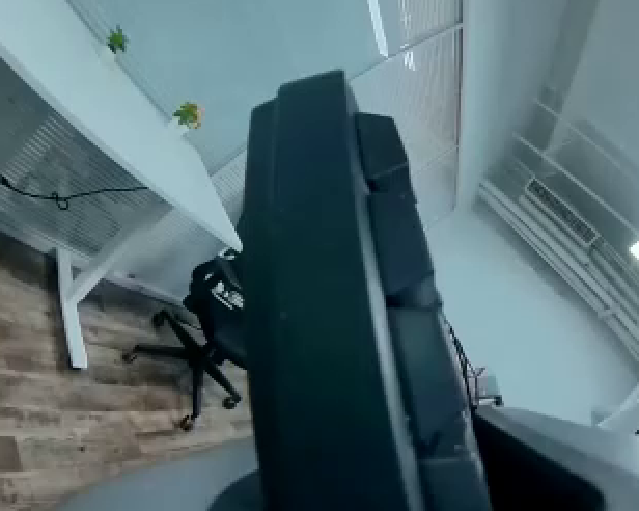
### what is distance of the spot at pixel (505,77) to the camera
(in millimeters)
1847mm.

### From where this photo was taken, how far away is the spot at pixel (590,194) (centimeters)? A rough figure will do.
210cm.

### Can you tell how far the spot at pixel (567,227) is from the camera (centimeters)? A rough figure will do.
224cm.

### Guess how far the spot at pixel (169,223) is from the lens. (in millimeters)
1528mm.

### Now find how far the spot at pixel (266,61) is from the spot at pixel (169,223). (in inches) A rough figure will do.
33in.

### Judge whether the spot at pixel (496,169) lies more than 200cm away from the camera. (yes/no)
Yes.

